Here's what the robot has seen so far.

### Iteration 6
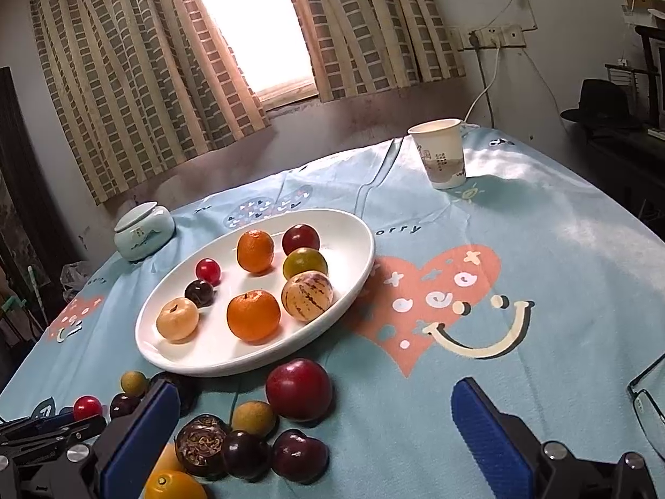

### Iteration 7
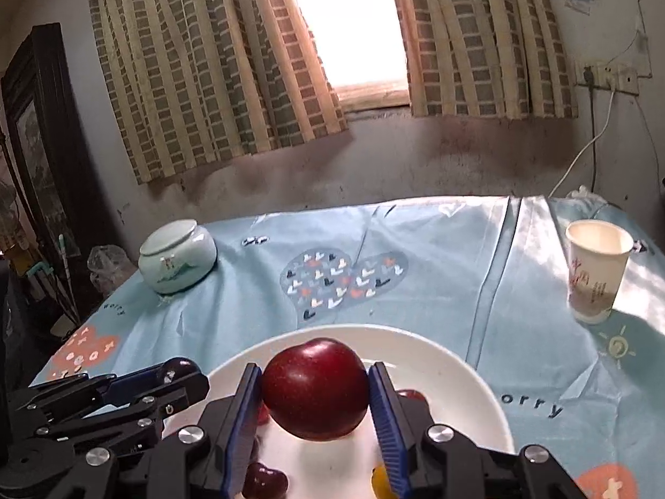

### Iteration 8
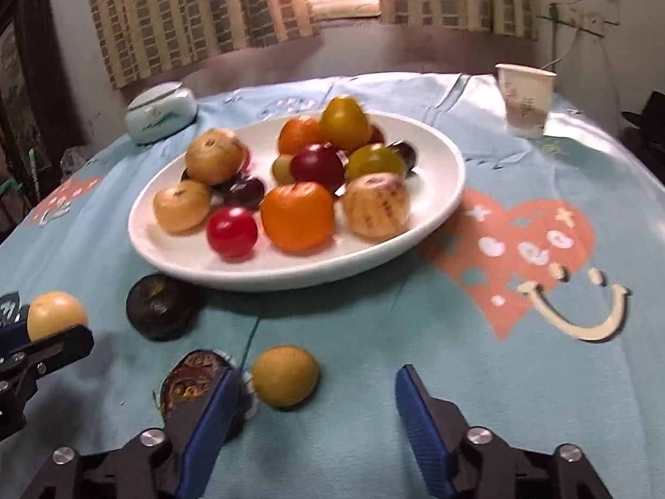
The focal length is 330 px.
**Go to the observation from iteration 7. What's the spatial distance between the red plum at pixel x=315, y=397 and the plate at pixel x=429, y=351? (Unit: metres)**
That's roughly 0.167 m.

